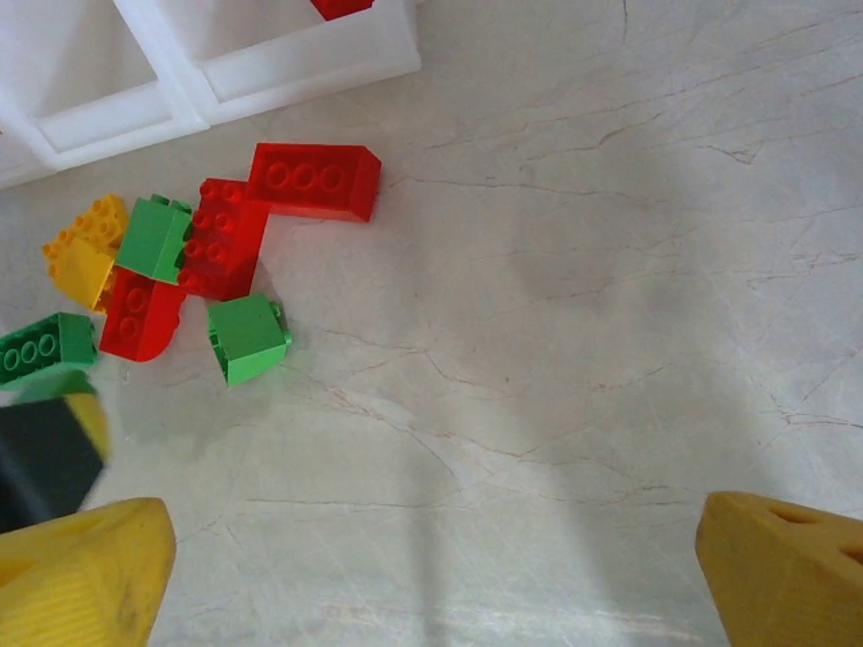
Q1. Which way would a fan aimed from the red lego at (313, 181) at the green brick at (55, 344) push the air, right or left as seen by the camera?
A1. Left

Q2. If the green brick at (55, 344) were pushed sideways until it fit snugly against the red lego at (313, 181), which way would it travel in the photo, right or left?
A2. Right

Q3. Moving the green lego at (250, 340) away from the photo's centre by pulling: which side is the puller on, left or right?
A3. Left

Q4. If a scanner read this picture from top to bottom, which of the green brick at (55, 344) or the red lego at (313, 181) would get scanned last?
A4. The green brick

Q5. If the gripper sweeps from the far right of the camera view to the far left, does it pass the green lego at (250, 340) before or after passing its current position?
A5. After

